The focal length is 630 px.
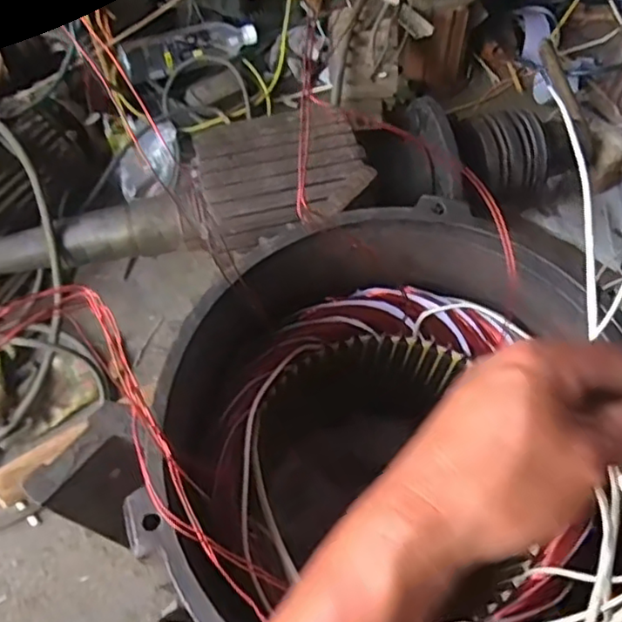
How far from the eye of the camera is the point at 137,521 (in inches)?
14.95

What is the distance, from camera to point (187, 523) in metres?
0.379

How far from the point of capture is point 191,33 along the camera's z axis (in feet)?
3.530

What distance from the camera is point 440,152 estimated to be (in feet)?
2.865

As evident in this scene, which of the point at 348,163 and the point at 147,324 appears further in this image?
the point at 147,324

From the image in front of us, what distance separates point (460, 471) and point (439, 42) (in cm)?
104.0

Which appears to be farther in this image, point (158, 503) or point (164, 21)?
point (164, 21)

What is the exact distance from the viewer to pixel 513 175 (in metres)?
0.908

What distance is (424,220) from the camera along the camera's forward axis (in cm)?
49.3

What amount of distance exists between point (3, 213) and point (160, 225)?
25.0 cm

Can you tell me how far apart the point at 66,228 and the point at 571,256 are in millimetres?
784

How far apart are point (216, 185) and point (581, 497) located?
657 mm

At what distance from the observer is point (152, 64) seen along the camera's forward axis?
1.084 m

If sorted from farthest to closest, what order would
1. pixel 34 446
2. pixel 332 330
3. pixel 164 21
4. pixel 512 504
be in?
pixel 164 21
pixel 34 446
pixel 332 330
pixel 512 504

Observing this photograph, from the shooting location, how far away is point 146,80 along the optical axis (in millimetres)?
1088

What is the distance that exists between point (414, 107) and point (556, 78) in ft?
1.137

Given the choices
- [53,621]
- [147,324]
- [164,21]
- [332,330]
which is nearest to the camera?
[332,330]

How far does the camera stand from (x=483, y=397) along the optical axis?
0.251 m

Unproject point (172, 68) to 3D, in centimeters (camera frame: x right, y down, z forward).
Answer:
(-23.5, -41.3, 106.9)

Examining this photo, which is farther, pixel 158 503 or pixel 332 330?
pixel 332 330

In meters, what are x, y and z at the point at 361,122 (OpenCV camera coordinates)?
(0.082, -0.310, 1.034)

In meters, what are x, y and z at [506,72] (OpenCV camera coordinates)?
(0.378, -0.461, 1.216)

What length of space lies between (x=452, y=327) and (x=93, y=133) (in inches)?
30.06
